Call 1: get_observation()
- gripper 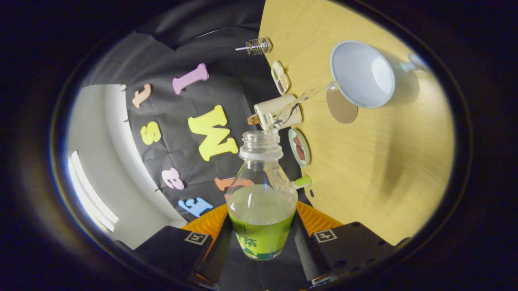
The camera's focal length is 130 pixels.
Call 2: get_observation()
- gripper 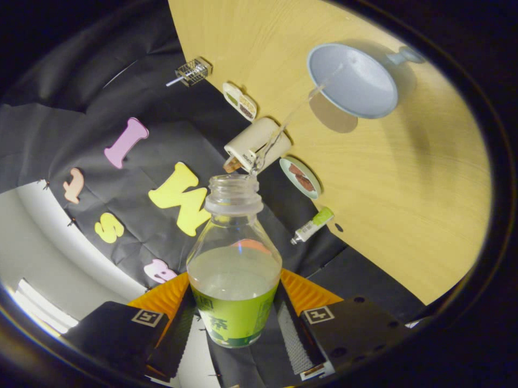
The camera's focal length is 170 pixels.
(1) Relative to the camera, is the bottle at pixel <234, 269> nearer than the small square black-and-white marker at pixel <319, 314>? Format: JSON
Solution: {"estimate": false}
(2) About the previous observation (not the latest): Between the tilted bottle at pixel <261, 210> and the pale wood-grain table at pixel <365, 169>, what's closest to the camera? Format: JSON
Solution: {"estimate": "tilted bottle"}
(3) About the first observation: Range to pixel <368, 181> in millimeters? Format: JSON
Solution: {"estimate_mm": 213}
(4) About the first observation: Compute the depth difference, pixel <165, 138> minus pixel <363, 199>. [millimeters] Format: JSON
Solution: {"estimate_mm": 561}
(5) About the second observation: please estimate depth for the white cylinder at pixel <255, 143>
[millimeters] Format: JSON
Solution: {"estimate_mm": 434}
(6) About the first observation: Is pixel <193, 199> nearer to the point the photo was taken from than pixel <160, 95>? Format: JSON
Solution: {"estimate": false}
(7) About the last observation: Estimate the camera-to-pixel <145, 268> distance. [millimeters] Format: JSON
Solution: {"estimate_mm": 829}
